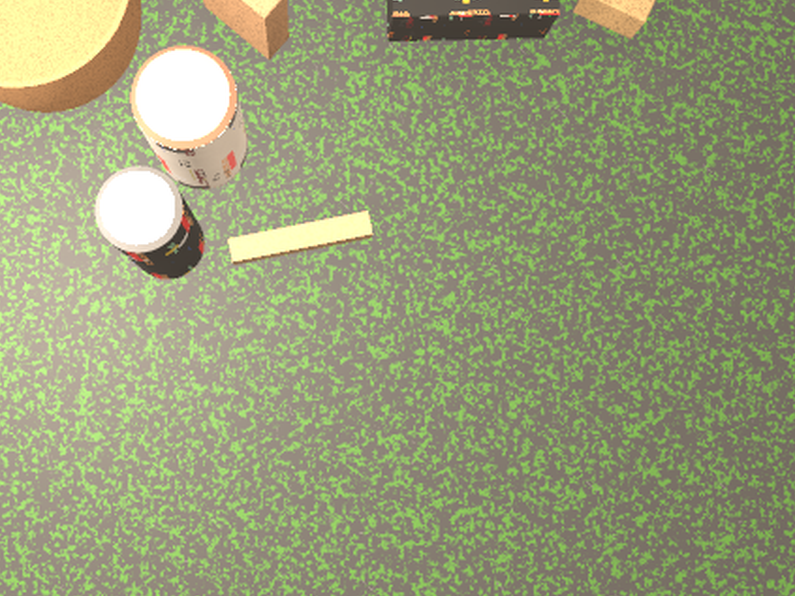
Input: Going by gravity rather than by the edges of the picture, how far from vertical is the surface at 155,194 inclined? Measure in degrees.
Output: 90
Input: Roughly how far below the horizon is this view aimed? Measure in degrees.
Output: 82
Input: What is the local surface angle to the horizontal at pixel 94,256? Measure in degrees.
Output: 0
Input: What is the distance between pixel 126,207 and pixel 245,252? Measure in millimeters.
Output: 133
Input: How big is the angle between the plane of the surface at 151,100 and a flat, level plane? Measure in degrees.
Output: 0
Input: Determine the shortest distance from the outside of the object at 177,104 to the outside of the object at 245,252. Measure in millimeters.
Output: 41
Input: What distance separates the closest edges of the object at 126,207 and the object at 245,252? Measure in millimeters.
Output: 18
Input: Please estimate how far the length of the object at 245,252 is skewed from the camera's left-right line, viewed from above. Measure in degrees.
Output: 12
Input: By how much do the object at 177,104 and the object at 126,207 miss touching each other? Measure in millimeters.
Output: 17
